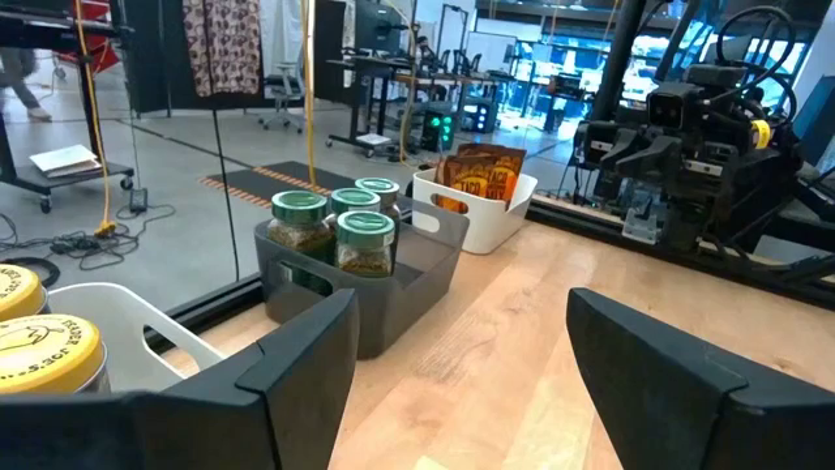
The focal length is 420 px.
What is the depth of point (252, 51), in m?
5.467
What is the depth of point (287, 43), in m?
5.386
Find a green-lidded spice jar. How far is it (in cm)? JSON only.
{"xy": [300, 233], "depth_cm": 34.2}
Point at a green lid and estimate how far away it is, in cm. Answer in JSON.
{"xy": [367, 227], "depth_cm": 31.8}
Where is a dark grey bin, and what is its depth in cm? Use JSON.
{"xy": [398, 298], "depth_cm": 34.5}
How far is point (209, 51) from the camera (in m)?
5.008
